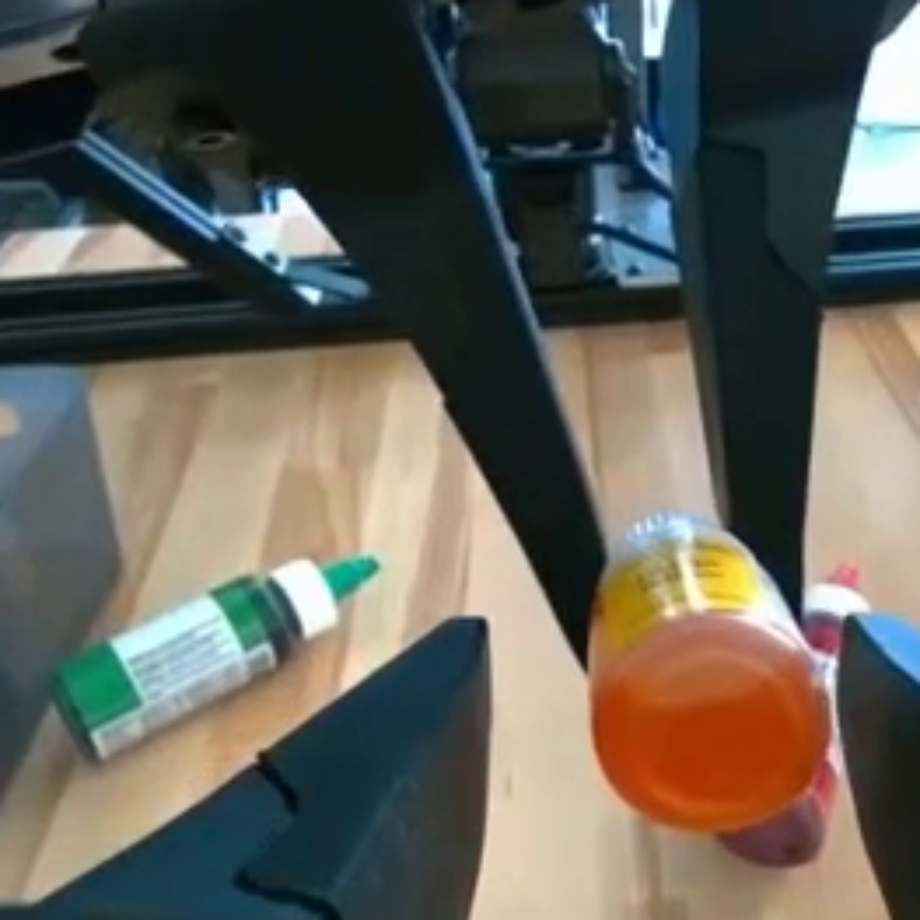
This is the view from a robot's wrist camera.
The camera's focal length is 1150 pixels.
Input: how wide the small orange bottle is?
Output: 0.017 m
